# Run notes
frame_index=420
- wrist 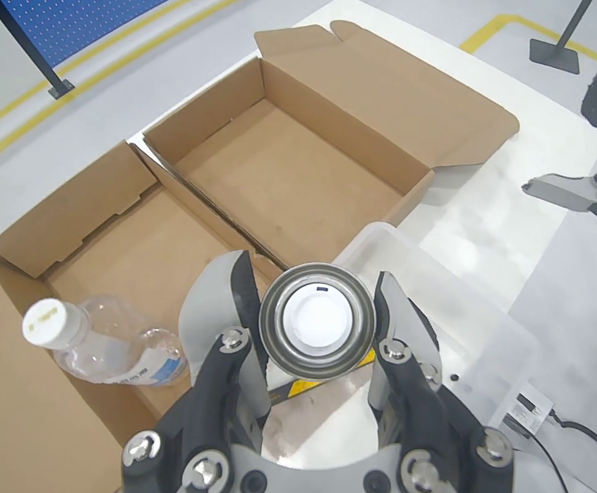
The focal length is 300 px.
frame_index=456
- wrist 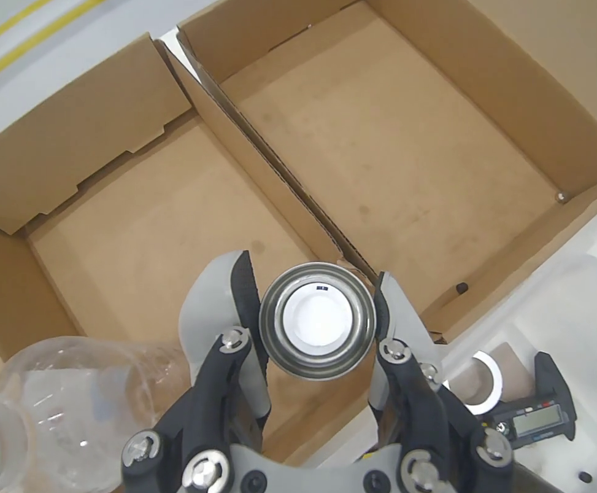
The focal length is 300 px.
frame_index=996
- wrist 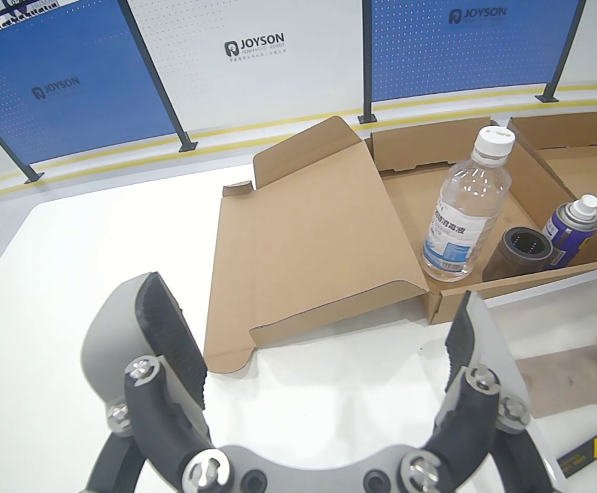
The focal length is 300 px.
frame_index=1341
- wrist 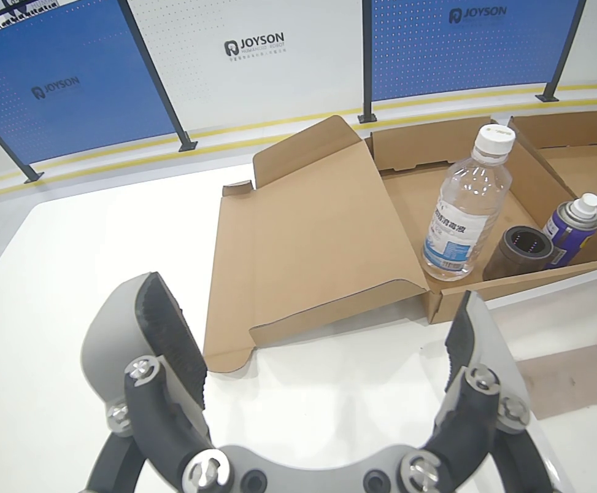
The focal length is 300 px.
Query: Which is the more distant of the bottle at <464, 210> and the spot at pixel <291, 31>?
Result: The farther one is the spot at pixel <291, 31>.
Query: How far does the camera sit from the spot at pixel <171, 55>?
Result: Around 209.8 cm.
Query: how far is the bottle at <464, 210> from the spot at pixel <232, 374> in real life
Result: ~30.6 cm
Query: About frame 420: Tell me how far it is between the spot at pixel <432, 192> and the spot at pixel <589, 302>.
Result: Looks like 113.0 cm.
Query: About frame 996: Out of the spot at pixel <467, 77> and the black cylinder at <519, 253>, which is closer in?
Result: Should be the black cylinder at <519, 253>.
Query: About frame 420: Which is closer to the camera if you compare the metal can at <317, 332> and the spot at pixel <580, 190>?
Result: The metal can at <317, 332> is closer to the camera.
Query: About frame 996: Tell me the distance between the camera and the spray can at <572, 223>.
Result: The camera is 28.0 cm from the spray can at <572, 223>.
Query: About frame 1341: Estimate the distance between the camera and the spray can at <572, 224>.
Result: Close to 27.9 cm.
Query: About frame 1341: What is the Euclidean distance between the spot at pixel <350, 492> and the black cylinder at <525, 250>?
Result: About 36.4 cm.
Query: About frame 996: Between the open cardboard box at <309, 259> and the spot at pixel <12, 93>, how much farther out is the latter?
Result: The spot at pixel <12, 93> is farther by 180.6 cm.
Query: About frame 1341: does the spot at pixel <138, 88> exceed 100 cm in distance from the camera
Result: yes
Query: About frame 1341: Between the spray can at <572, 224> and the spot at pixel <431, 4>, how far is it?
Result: Estimated: 228.5 cm.
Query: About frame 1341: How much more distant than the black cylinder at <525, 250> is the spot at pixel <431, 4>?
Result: 157.4 cm.
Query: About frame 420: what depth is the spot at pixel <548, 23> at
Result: Looks like 181.3 cm.
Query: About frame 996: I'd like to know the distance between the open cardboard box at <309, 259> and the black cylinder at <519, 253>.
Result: Roughly 23.7 cm.
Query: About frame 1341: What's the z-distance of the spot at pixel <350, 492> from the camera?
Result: Somewhere near 5.2 cm.
